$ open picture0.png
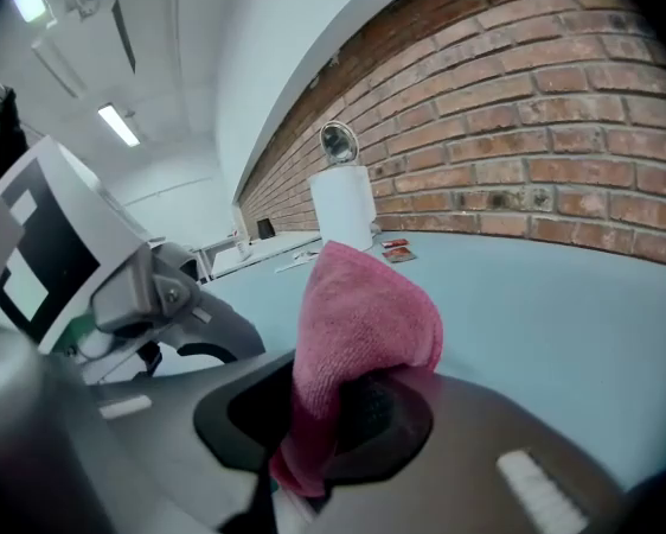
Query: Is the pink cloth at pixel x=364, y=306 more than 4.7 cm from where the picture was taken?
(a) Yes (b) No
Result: (a)
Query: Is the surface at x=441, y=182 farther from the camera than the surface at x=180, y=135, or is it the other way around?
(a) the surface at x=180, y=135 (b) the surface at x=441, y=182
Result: (a)
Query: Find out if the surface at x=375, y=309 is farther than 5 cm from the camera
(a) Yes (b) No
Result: (a)
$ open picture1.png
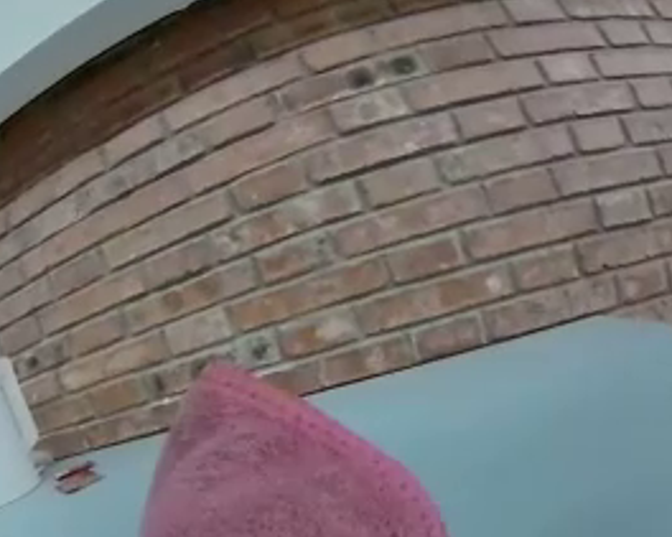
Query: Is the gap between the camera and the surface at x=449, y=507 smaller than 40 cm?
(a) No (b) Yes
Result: (b)
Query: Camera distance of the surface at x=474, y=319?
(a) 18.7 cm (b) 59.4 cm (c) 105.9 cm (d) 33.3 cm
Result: (b)
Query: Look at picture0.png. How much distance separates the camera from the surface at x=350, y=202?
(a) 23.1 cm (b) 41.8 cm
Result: (b)
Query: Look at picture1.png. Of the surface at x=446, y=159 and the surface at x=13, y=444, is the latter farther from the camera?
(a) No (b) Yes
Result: (a)
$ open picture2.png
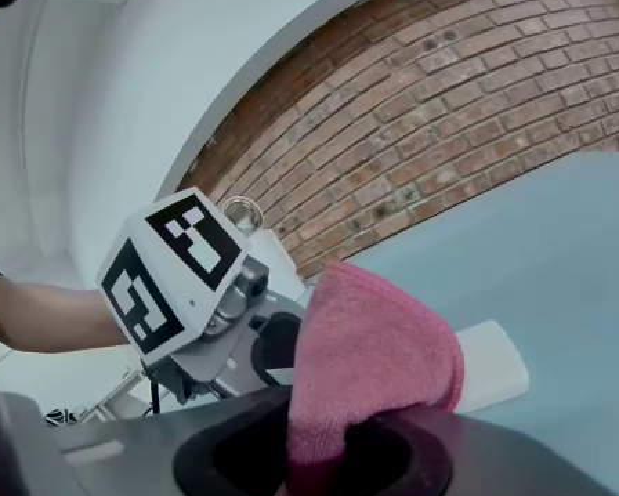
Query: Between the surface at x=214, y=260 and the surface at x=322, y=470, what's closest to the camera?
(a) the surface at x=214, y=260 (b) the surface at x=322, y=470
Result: (b)
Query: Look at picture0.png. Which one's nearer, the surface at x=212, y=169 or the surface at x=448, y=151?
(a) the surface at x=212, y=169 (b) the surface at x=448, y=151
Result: (b)
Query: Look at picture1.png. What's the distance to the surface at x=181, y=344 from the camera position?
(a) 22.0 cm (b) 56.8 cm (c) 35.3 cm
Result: (b)
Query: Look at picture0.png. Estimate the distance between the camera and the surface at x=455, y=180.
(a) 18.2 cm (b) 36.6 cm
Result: (b)
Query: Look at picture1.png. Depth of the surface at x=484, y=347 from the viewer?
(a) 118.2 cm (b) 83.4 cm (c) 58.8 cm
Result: (c)
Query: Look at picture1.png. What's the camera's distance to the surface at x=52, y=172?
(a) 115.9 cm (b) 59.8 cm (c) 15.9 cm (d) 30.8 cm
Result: (b)
